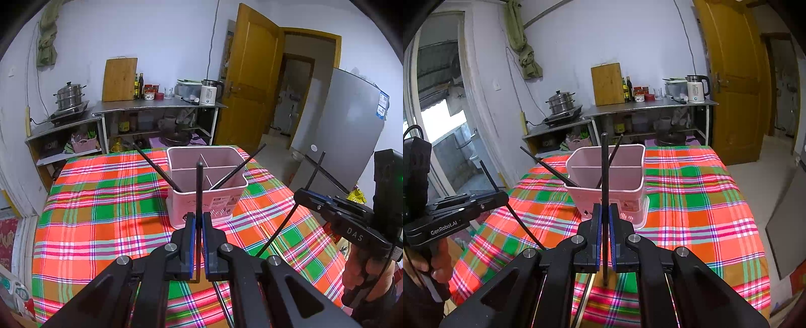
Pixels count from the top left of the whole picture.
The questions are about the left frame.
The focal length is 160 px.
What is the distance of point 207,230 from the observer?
0.309 feet

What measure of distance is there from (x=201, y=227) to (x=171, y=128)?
5.085 ft

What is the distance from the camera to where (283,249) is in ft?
0.96

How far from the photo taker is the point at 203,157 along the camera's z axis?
32.1cm

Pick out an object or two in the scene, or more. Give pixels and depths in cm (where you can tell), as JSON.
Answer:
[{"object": "tablecloth", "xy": [101, 214], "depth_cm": 29.5}, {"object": "pale pink plastic utensil holder", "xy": [206, 192]}]

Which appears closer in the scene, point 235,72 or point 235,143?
point 235,72

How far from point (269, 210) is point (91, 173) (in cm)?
55.1

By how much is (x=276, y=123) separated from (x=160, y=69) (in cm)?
305.9

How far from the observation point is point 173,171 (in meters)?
0.27

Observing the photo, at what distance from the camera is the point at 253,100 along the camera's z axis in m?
1.59

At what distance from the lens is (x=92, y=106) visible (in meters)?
1.15

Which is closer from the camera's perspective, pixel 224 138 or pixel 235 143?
pixel 224 138

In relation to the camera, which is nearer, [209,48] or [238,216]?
[238,216]

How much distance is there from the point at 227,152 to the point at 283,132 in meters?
3.93

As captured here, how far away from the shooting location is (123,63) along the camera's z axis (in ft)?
3.41

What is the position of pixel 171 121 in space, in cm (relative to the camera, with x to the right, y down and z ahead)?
(-30.0, -58.1, 153.3)

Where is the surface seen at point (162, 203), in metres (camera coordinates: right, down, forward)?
(-0.088, 0.065, 0.358)

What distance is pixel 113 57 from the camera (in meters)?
0.97
